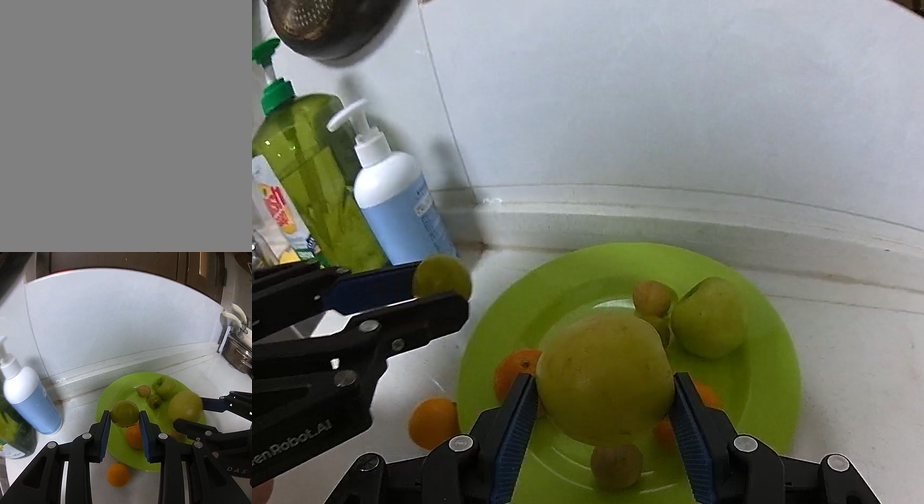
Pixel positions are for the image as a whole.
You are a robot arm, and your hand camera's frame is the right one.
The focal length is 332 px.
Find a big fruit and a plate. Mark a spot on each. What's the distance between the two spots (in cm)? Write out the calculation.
Big fruit: pixel (605, 378), depth ~ 9.8 cm
Plate: pixel (769, 393), depth ~ 17.5 cm
Difference across the image ~ 10.7 cm
Depth difference = 17.5 - 9.8 = 7.7 cm
Distance = sqrt(difference across the image**2 + depth difference**2) = sqrt(10.7**2 + 7.7**2) = 13.2 cm
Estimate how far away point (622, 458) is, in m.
0.151
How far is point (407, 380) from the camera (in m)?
0.224
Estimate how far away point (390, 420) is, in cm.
19.9
